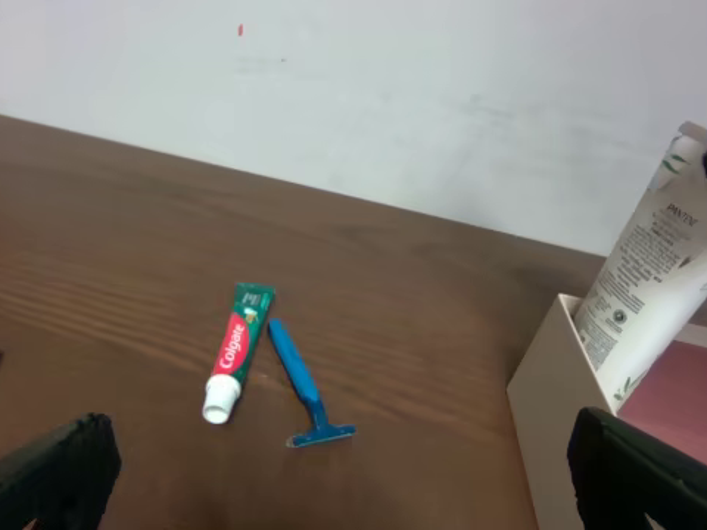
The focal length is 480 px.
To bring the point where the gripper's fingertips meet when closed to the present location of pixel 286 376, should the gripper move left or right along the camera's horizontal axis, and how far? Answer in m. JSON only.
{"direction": "left", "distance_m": 0.042}

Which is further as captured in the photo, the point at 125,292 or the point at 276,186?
the point at 276,186

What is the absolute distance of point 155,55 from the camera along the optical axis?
559 mm

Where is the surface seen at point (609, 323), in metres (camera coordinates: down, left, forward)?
(0.033, -0.145, 0.278)

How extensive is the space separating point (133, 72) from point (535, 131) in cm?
48.5

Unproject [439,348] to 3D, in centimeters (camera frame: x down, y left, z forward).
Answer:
(6.9, -7.0, 39.8)

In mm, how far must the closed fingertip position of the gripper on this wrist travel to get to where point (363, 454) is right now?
215

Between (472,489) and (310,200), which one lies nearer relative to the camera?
(472,489)

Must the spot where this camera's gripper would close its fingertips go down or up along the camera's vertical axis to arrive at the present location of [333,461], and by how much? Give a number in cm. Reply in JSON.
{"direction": "down", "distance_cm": 8.3}

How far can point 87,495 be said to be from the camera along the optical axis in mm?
82

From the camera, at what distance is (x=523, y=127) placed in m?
0.556

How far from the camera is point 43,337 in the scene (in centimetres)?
31.4

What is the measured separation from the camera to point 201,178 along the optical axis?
573mm

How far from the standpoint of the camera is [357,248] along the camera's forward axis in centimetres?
50.9

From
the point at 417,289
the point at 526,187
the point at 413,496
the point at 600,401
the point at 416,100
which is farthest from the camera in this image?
the point at 526,187

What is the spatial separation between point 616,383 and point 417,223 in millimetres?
338

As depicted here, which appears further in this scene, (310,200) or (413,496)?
(310,200)

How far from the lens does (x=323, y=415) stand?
0.294 metres

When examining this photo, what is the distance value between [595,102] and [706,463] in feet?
1.217

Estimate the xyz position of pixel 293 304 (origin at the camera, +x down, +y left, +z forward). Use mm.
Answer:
(33, 51, 406)

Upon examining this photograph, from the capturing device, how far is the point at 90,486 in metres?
0.083

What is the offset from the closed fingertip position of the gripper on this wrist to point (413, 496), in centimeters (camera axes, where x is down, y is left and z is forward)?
(10.0, -3.9, 18.1)

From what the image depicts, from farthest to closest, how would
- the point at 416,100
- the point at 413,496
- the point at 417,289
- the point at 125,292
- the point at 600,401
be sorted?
the point at 416,100 → the point at 417,289 → the point at 125,292 → the point at 413,496 → the point at 600,401

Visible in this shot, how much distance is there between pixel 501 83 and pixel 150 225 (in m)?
0.404

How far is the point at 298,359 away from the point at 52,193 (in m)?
0.338

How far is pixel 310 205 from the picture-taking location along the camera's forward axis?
1.877 feet

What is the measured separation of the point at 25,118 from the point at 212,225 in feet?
1.175
